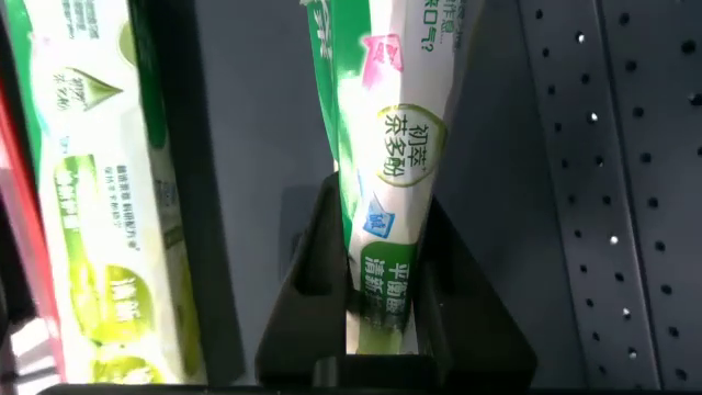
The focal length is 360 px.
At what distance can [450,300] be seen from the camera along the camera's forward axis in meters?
0.079

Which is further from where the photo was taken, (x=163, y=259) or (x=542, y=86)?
(x=542, y=86)

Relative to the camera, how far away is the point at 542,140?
24.5cm

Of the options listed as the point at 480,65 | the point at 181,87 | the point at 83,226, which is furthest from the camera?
the point at 480,65

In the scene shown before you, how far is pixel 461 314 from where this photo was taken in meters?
0.076

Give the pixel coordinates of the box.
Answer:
[395, 143]

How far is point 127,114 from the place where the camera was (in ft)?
0.446

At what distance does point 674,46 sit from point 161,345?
26.7 cm

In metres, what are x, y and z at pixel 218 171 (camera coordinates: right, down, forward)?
(-0.072, -0.015, 0.199)

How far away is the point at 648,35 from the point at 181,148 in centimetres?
25.2

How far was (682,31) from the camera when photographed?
17.1 cm

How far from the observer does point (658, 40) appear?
0.589ft

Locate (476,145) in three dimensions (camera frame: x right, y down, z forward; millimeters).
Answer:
(84, -35, 236)

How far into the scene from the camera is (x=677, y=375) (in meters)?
0.209

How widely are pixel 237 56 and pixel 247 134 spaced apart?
0.045 meters

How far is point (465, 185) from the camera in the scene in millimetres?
236

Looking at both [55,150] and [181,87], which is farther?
[181,87]

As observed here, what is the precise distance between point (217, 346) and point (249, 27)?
0.586ft
